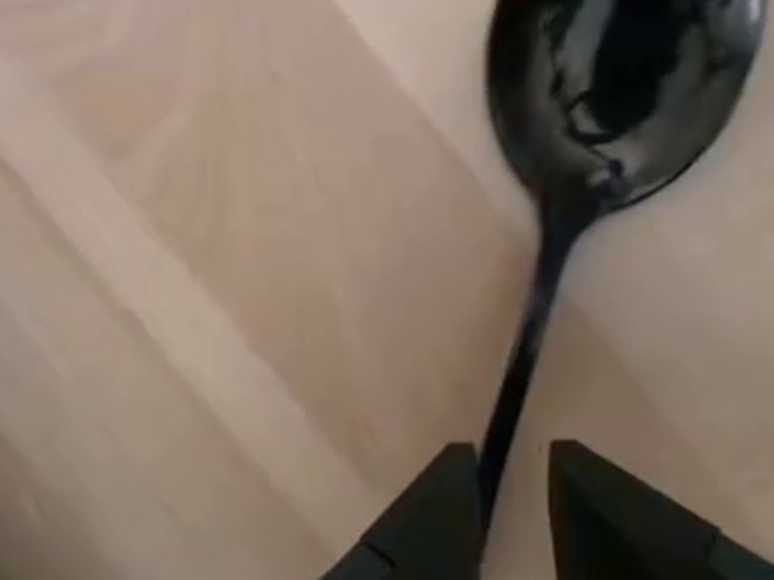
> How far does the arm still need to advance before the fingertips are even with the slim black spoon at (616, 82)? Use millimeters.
13 millimeters.
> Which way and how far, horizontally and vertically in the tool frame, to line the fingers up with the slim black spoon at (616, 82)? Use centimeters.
Right 1.3 centimeters / up 5.4 centimeters.
